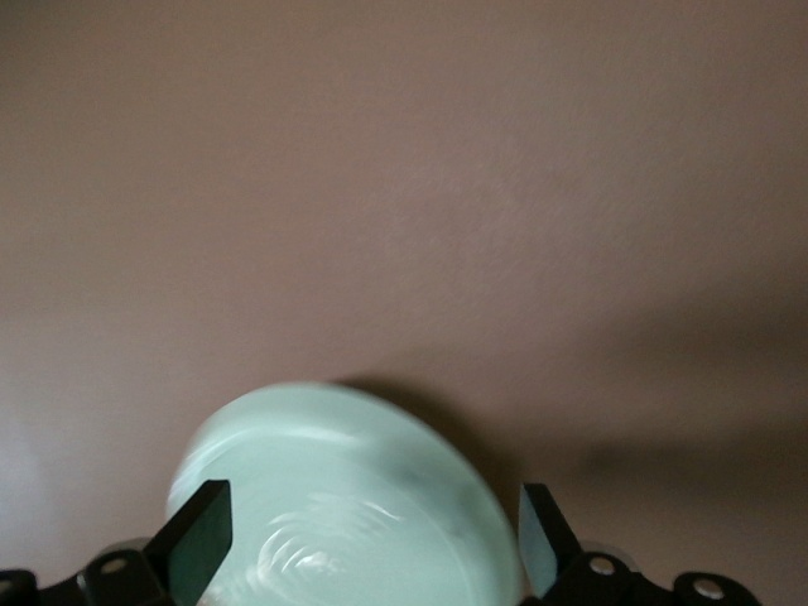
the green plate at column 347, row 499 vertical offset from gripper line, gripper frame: down by 3.8 cm
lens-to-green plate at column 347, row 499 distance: 24.0 cm
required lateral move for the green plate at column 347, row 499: left
